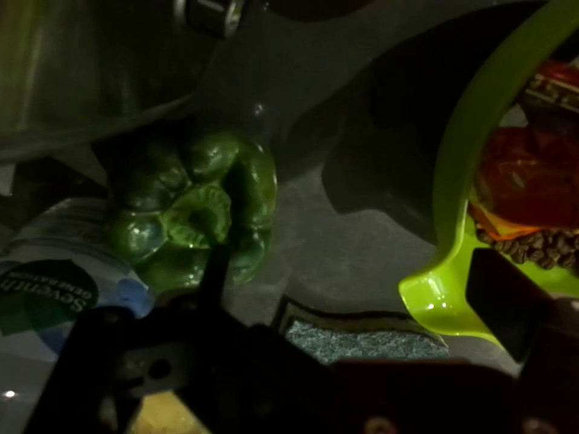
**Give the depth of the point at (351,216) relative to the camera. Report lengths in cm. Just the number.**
27.8

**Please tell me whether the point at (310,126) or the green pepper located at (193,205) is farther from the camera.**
point at (310,126)

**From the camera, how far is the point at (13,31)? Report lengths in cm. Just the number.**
7.6

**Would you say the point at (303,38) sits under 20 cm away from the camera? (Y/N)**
N

